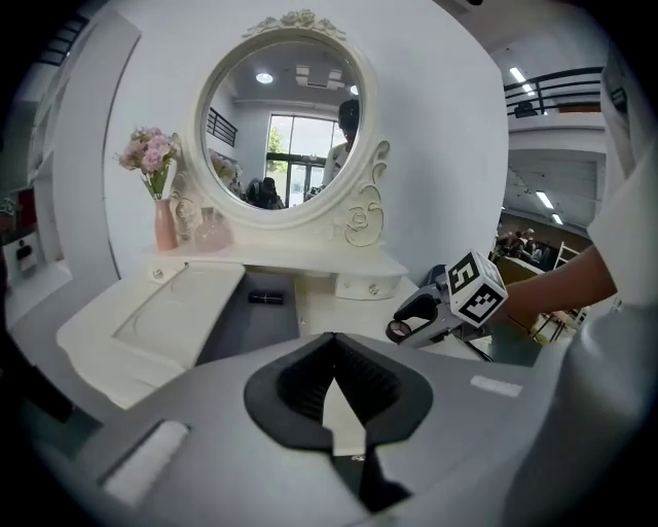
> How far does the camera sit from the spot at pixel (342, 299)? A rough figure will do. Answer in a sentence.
The z-distance from the camera to the spot at pixel (342, 299) is 382 mm.
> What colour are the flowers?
Pale pink
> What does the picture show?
A fisheye view past a gripper's black jaws shows a cream dressing table with an oval mirror and pink flowers, while a person's arm reaches in from the right beside another device with a black-and-white marker cube.
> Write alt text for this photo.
A gripper's view of an ornate vanity table with its lid open.
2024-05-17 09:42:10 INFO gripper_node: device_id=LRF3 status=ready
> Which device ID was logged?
The logged device ID is LRF3.
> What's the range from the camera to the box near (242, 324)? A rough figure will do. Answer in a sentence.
The z-distance from the camera to the box near (242, 324) is 245 mm.
